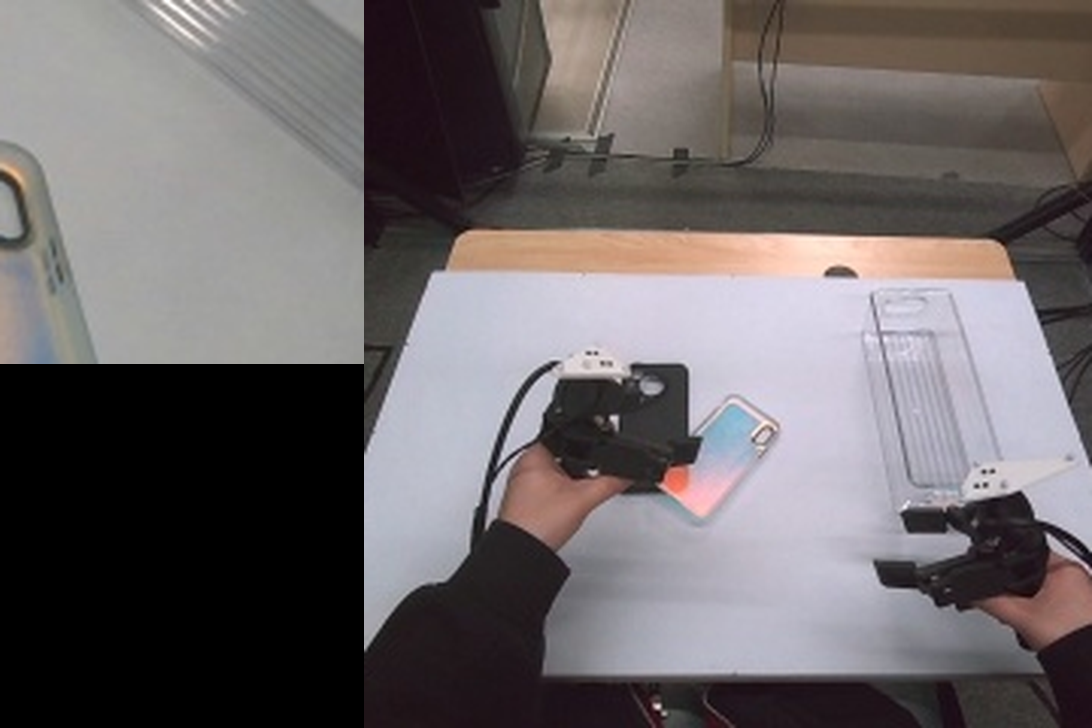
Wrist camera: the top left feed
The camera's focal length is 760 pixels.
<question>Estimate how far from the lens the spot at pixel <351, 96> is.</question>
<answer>I'd say 37.3 centimeters.</answer>
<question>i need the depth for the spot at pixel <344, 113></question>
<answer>Depth: 36.2 centimeters.</answer>
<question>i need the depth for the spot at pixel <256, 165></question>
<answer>Its depth is about 31.4 centimeters.</answer>
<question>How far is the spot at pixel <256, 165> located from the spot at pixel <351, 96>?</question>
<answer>Roughly 8.0 centimeters.</answer>
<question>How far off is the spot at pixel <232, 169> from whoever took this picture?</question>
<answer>Around 30.7 centimeters.</answer>
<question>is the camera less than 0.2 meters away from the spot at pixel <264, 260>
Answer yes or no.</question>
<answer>No.</answer>
